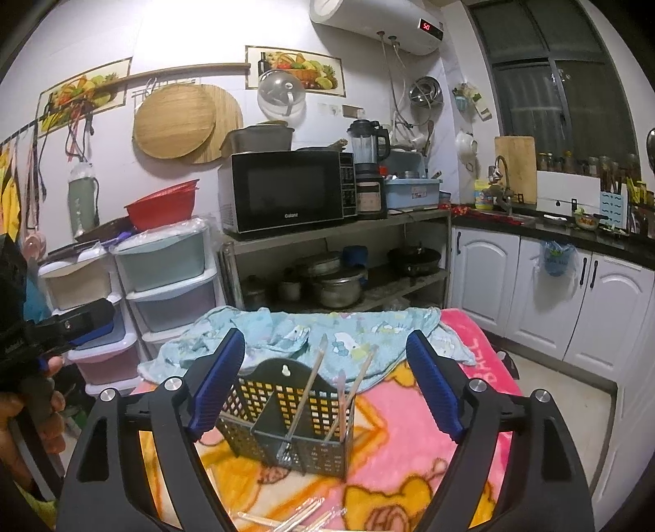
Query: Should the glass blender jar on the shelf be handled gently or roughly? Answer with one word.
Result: Gently
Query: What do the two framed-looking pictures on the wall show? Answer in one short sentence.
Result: They show colourful fruit or vegetables.
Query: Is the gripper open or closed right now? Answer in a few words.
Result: It is open.
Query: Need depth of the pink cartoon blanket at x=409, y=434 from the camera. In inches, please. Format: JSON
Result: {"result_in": 12.1}
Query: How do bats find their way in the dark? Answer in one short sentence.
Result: Many bats make high-pitched calls and listen for the echoes.
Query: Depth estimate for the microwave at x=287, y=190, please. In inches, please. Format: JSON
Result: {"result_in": 31.4}
